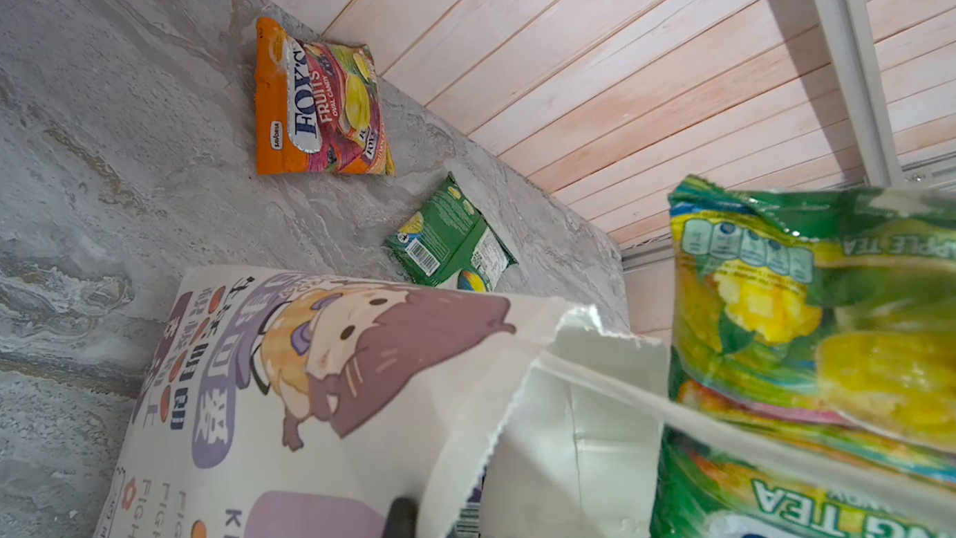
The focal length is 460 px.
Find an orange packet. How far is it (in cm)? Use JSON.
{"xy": [317, 102], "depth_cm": 41.0}
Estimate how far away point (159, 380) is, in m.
0.23
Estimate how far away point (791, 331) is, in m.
0.14
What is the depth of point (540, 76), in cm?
53.3
